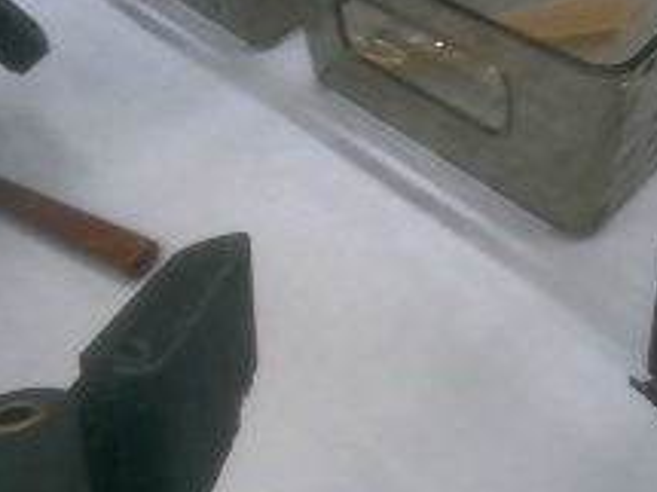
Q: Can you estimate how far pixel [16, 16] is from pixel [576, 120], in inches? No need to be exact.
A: Roughly 9in
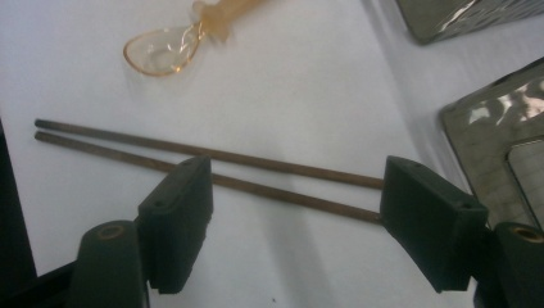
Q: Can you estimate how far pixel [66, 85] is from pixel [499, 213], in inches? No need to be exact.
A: Roughly 10in
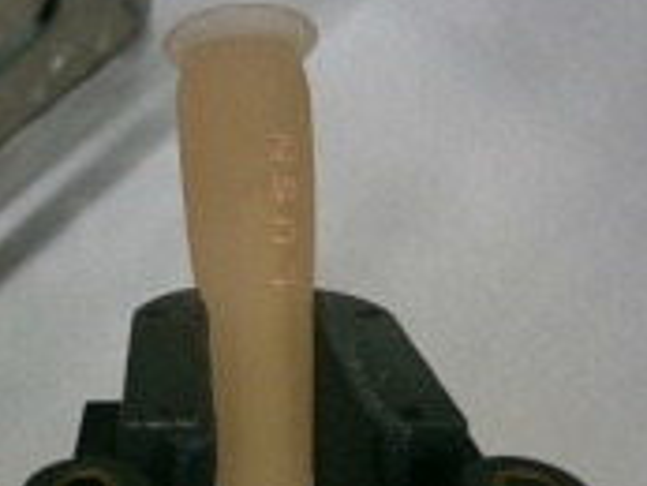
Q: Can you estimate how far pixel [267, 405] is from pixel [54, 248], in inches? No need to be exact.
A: Roughly 4in
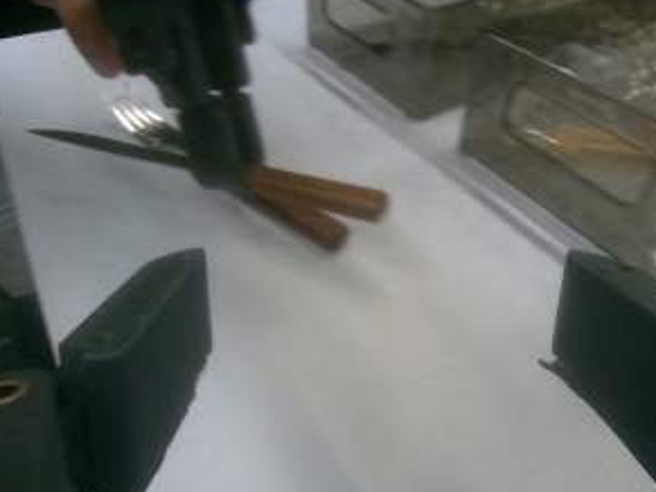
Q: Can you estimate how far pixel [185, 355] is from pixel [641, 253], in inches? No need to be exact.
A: Roughly 9in
